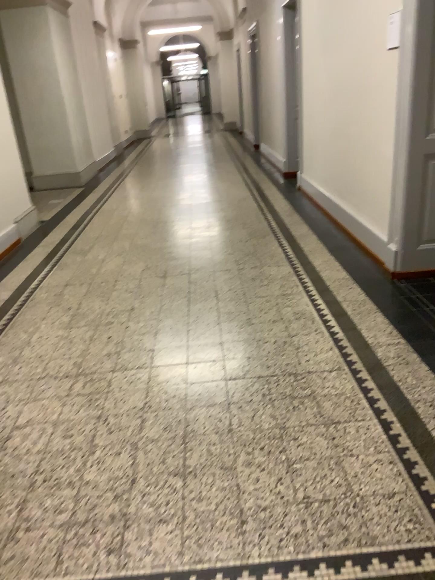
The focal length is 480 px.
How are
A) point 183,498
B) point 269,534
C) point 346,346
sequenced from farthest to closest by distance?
point 346,346 > point 183,498 > point 269,534

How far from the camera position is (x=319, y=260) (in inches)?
156

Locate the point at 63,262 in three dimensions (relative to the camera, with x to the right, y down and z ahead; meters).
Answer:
(-1.41, -0.19, 4.46)

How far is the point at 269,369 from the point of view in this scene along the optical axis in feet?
8.28

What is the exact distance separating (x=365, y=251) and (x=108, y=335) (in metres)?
2.25

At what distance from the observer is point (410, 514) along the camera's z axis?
63.7 inches

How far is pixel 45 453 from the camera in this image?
2.06 meters

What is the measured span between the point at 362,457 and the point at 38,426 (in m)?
1.44

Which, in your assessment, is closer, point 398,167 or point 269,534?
point 269,534

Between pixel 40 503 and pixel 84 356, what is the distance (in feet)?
3.63

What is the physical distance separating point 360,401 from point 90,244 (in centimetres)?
347

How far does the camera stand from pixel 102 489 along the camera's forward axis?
1.84 m

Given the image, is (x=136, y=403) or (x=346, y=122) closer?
(x=136, y=403)

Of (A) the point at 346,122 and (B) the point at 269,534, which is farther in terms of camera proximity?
(A) the point at 346,122

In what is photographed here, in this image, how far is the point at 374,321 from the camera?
291cm

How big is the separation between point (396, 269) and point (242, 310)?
3.70ft

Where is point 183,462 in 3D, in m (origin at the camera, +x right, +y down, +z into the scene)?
(-0.13, 0.72, 1.94)

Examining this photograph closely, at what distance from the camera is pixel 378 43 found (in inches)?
132

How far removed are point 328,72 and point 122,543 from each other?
14.5ft

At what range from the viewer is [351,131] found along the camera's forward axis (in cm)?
409

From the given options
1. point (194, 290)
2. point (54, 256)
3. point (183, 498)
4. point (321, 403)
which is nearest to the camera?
point (183, 498)

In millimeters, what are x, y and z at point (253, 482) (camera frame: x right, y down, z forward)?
(139, 745, 1806)

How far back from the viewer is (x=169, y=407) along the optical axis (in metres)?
2.28
